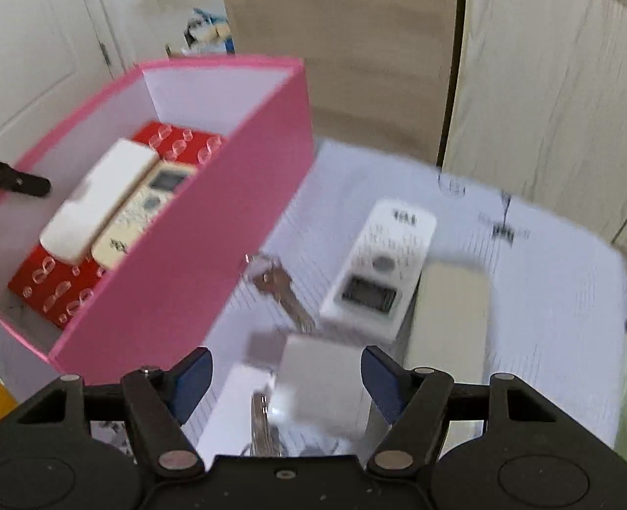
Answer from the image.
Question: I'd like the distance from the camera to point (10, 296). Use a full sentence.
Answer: In this image, the depth of point (10, 296) is roughly 24.4 centimetres.

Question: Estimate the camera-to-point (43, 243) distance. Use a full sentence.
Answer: Point (43, 243) has a depth from the camera of 26.6 centimetres.

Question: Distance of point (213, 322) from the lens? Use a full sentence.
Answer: The camera sees point (213, 322) at a depth of 25.4 centimetres.

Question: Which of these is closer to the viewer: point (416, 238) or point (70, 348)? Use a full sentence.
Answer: Comparing point (416, 238) with point (70, 348), the nearer to the camera is point (70, 348).

